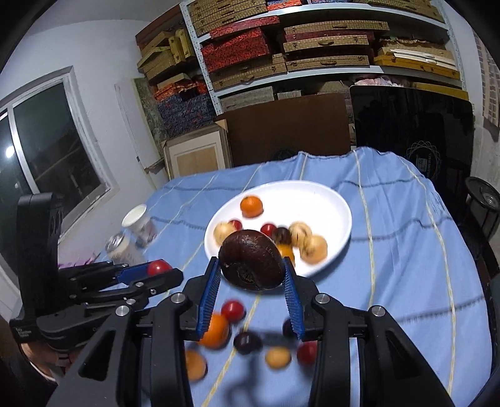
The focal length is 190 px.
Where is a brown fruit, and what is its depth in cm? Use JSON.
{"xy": [250, 261], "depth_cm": 10.0}
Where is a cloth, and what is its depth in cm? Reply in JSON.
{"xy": [391, 250], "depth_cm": 22.9}
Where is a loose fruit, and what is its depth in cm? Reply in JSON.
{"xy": [216, 332], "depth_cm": 18.7}
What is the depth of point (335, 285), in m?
0.231
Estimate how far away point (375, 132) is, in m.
0.889
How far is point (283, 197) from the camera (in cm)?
40.5
